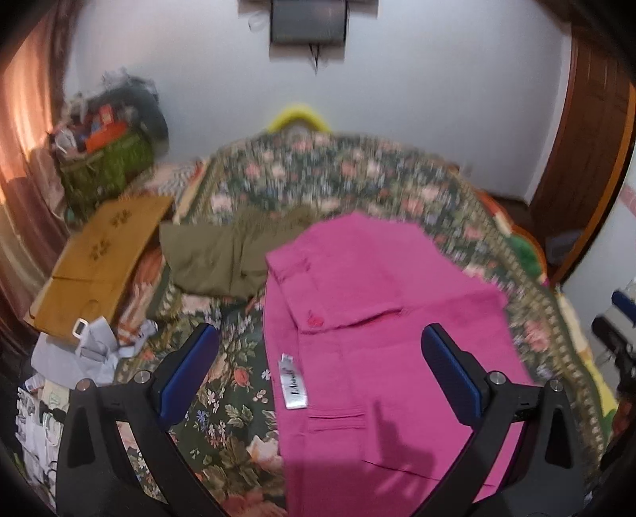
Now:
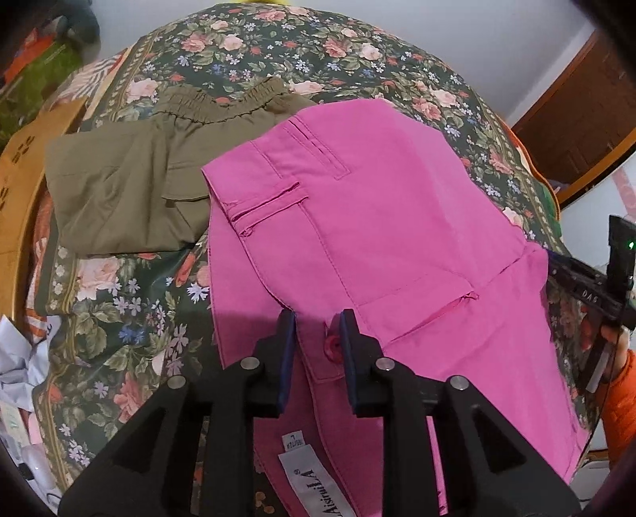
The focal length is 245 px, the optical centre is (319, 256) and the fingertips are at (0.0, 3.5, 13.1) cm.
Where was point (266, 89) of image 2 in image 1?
[300, 211]
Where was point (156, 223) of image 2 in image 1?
[235, 283]
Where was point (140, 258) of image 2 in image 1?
[224, 299]
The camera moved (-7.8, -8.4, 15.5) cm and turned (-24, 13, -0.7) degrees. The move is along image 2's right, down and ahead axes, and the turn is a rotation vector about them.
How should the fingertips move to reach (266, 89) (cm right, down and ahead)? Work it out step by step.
Match in image 1: (300, 211)
Lens distortion: too large to triangulate
Depth ≈ 24.2 cm
Right of the camera ≈ -6.4 cm
Down from the camera ≈ -20.2 cm
Offset = (right, down, depth) − fingertips = (-6.4, -20.2, 24.2) − (0.0, 3.5, 13.1) = (-6.4, -23.7, 11.1) cm
Is that point where the fingertips would close? no
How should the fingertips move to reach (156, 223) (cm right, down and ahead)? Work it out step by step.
Match in image 1: (235, 283)
Lens distortion: too large to triangulate
Depth ≈ 19.6 cm
Right of the camera ≈ -15.8 cm
Down from the camera ≈ -3.1 cm
Offset = (right, down, depth) − fingertips = (-15.8, -3.1, 19.6) − (0.0, 3.5, 13.1) = (-15.8, -6.6, 6.5) cm
Is that point where the fingertips would close? no
